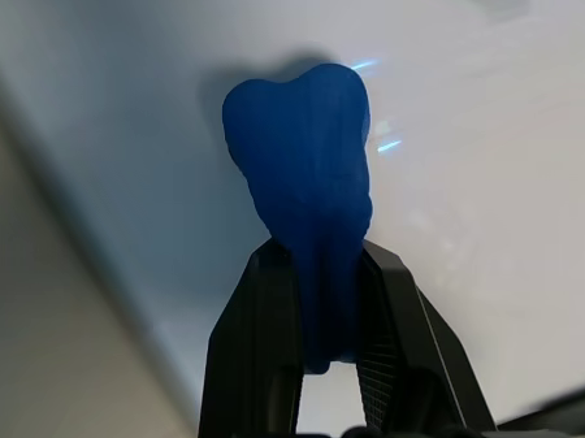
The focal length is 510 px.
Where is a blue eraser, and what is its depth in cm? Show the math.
Location: (295, 133)
Edges: (288, 82), (349, 360)
Span in the image = √((349 - 288)² + (360 - 82)²) = 285 px
True span ≈ 6.9 cm
Distance = focal length · true span / span in the image = 510 · 6.9 / 285 = 12.3 cm
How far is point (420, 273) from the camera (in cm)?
17.6
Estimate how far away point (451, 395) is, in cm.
8.6
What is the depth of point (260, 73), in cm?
15.2
